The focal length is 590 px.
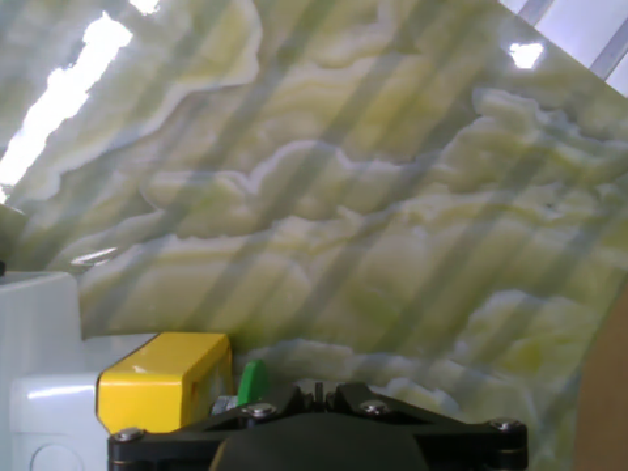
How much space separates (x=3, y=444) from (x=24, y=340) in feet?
0.125

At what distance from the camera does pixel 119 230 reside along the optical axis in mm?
288

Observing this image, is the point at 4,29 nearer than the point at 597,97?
No

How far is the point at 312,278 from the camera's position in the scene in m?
0.281

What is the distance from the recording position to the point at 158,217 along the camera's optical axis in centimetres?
28.6

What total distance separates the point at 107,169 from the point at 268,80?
0.290 feet

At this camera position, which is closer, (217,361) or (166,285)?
(217,361)

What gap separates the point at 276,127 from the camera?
277 millimetres

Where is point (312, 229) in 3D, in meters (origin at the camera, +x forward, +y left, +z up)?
(0.279, 0.001, 0.003)

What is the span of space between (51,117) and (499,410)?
25.4cm

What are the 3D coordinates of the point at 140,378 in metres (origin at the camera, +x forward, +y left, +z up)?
(0.216, 0.062, -0.052)

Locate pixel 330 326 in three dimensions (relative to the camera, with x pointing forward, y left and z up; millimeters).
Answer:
(282, -8, -43)

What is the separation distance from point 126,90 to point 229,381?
145mm

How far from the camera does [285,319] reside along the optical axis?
0.283m

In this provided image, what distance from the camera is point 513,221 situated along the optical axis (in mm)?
270

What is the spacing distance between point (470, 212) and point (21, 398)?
199 mm

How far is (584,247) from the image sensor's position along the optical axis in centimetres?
26.7

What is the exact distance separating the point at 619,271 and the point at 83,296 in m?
0.253

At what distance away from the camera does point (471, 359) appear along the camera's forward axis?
27.6 cm

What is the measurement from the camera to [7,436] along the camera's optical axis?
0.219 metres
